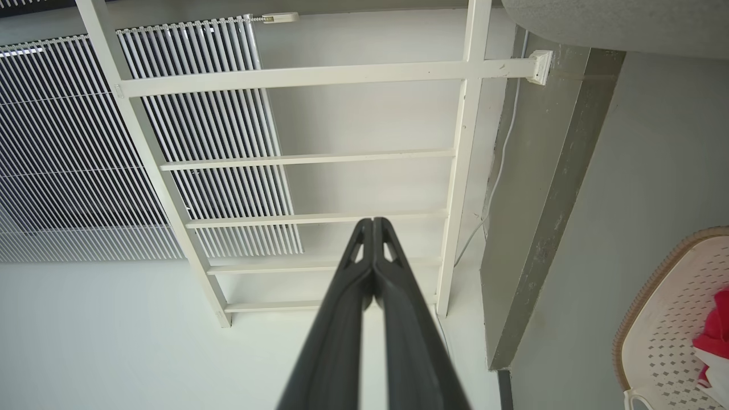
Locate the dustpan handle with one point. not in this picture
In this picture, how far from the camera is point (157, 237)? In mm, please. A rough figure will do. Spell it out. one thousand one hundred twenty-eight millimetres
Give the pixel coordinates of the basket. (661, 319)
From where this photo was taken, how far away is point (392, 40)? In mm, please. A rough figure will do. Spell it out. eight hundred twenty-seven millimetres
